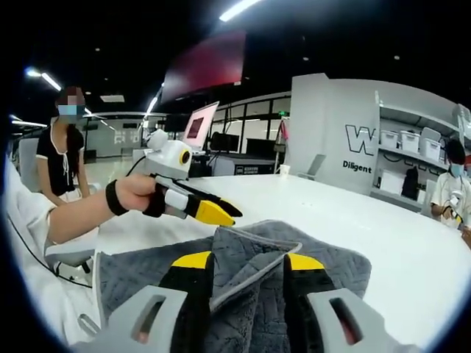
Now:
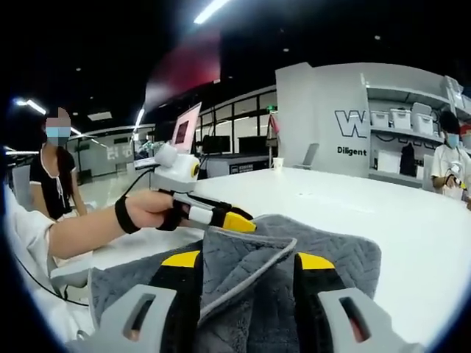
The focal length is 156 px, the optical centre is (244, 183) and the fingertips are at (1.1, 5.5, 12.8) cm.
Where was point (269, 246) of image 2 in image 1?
[275, 249]
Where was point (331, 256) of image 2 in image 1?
[326, 264]
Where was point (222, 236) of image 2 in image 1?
[233, 235]
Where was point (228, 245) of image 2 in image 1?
[237, 243]
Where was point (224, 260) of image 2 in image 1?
[233, 258]
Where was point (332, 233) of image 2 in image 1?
[329, 244]
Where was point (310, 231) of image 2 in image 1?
[310, 240]
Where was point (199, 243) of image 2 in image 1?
[209, 240]
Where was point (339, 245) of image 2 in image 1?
[334, 256]
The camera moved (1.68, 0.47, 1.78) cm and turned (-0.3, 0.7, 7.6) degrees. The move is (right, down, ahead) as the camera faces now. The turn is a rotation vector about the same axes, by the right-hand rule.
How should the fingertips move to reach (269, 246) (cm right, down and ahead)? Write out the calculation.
In image 1: (275, 249)
Lens distortion: too large to triangulate
Depth ≈ 15.9 cm
Right of the camera ≈ 2.7 cm
Down from the camera ≈ 6.9 cm
Offset = (right, down, depth) − fingertips = (2.7, 6.9, 15.9) − (1.1, 5.5, 12.8) = (1.6, 1.4, 3.1) cm
Between the fingers? no
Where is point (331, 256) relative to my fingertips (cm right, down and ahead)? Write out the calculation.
In image 1: (326, 264)
Lens distortion: too large to triangulate
Depth ≈ 16.9 cm
Right of the camera ≈ 11.7 cm
Down from the camera ≈ 9.7 cm
Offset = (right, down, depth) − fingertips = (11.7, 9.7, 16.9) − (1.1, 5.5, 12.8) = (10.6, 4.2, 4.1) cm
Between the fingers? no
